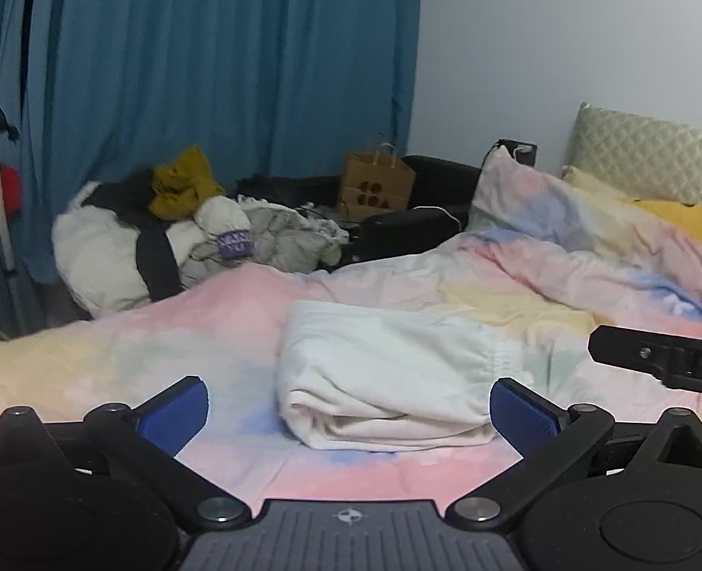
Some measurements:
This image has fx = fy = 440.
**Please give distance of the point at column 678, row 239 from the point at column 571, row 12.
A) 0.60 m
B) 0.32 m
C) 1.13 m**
C

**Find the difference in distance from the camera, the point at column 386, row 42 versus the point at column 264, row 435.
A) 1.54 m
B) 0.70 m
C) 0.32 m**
A

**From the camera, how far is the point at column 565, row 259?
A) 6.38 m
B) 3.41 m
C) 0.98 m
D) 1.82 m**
C

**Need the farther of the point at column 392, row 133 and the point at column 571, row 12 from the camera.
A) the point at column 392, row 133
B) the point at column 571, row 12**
A

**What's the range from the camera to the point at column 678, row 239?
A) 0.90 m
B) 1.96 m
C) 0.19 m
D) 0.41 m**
A

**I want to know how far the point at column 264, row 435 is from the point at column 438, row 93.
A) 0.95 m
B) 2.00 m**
B

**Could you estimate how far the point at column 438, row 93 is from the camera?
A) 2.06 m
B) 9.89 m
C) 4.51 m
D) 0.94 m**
A

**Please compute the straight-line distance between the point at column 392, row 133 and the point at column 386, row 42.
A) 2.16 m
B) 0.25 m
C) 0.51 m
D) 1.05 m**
C

